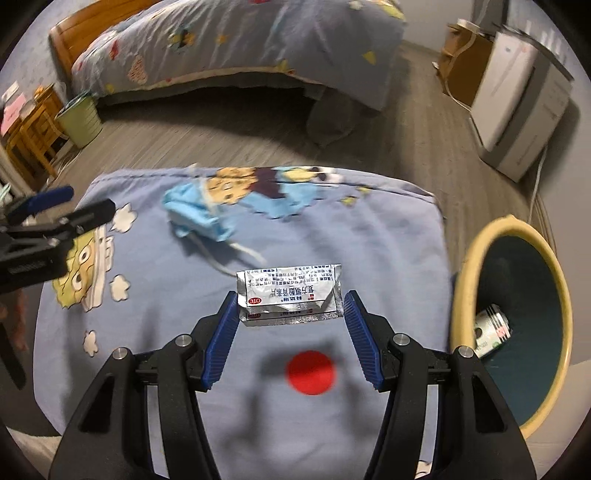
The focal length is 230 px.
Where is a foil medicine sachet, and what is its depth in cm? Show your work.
Pixel: (290, 292)
Edges: (288, 267), (292, 323)
Size in pixels = sqrt((292 - 288)^2 + (323 - 267)^2) = 56 px
Physical size ≈ 3.1 cm
Distance from the camera = focal length * physical size / size in pixels = 230 * 3.1 / 56 = 12.7 cm
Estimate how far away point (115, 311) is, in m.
0.176
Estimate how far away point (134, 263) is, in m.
0.202
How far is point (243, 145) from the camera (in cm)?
62.2
